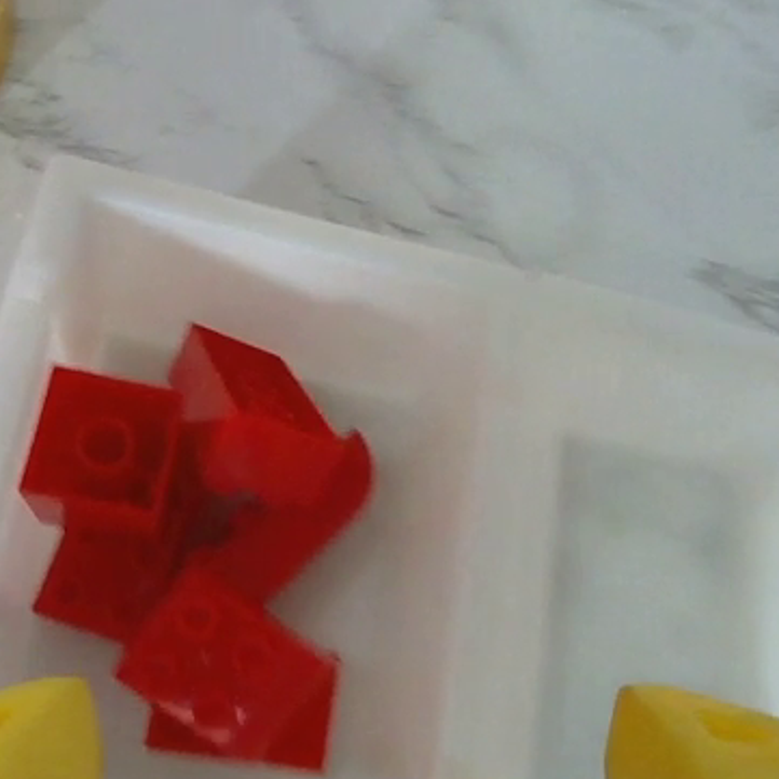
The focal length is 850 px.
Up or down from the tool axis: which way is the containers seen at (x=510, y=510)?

Down

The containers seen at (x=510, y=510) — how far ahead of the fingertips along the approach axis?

About 9.7 centimetres

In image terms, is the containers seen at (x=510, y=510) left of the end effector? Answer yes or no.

No

